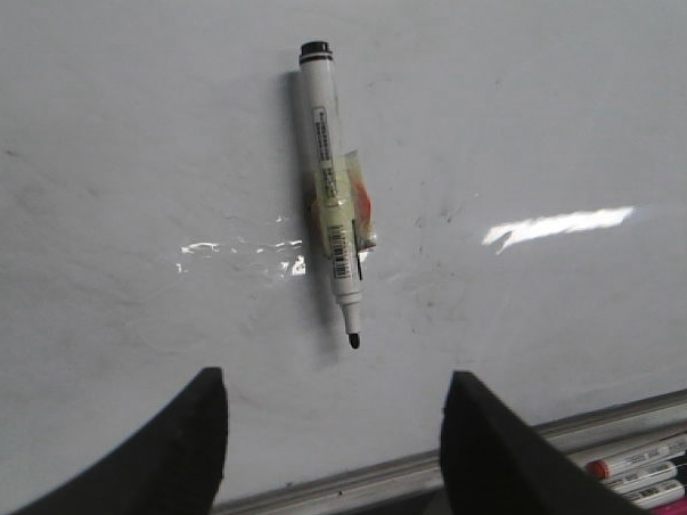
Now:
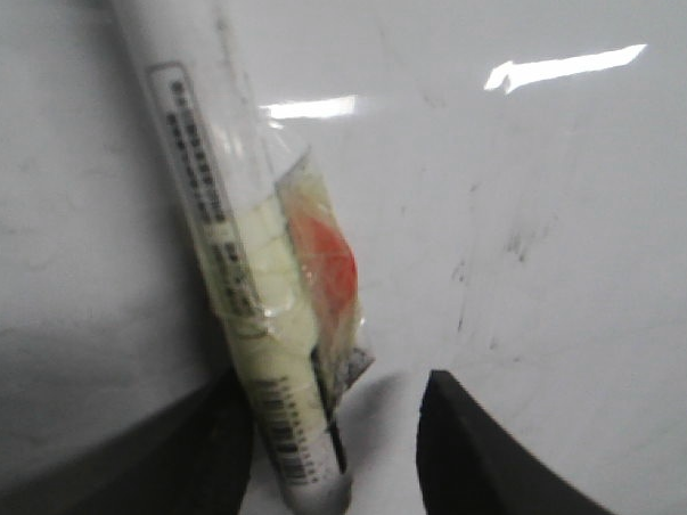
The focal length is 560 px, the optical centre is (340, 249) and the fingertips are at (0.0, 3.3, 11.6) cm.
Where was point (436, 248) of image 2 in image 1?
[407, 209]
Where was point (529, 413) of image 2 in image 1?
[461, 306]
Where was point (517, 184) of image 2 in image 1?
[443, 183]
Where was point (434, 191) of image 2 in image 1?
[404, 182]
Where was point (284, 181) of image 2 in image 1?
[348, 155]
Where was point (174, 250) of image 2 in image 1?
[299, 192]
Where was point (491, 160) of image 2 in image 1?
[429, 171]
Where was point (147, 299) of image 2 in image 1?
[286, 210]
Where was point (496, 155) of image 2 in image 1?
[431, 169]
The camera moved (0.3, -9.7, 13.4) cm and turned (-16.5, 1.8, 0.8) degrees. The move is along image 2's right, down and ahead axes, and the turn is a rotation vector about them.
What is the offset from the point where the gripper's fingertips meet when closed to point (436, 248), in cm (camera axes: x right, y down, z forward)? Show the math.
In image 1: (407, 209)
Lens distortion: small
Without the rotation = (407, 209) rotated by (16.5, -1.8, -0.8) degrees = (391, 38)
Disparity in y = 38 - 248 = -210 px
Pixels from centre = 38 - 249 = -211 px
Depth = (focal length * move down - pixels from centre * move ahead) / disparity = (560 * (-9.7) - (-211) * 13.4) / (-210) = (-5432 - (-2827.4)) / (-210) = -2604.6 / (-210) = 12.4 cm
Right of the camera = (x - centre x) * depth / focal length = (436 - 340) * 12.4 / 560 = 2.1 cm
Down from the camera = (y - centre y) * depth / focal length = (248 - 249) * 12.4 / 560 = 0.0 cm
From the fingertips = (right, down, depth) - fingertips = (2.1, 0.0, 12.4) - (0.0, 3.3, 11.6) = (2.1, -3.3, 0.8) cm
Would the fingertips close on that exact spot? no
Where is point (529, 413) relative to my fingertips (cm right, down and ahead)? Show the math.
In image 1: (461, 306)
Lens distortion: small
Without the rotation = (461, 306) rotated by (16.5, -1.8, -0.8) degrees = (444, 142)
Disparity in y = 142 - 413 = -271 px
Pixels from centre = 142 - 249 = -107 px
Depth = (focal length * move down - pixels from centre * move ahead) / disparity = (560 * (-9.7) - (-107) * 13.4) / (-271) = (-5432 - (-1433.8)) / (-271) = -3998.2 / (-271) = 14.8 cm
Right of the camera = (x - centre x) * depth / focal length = (529 - 340) * 14.8 / 560 = 5.0 cm
Down from the camera = (y - centre y) * depth / focal length = (413 - 249) * 14.8 / 560 = 4.3 cm
From the fingertips = (right, down, depth) - fingertips = (5.0, 4.3, 14.8) - (0.0, 3.3, 11.6) = (5.0, 1.0, 3.2) cm
Would the fingertips close on that exact spot? no
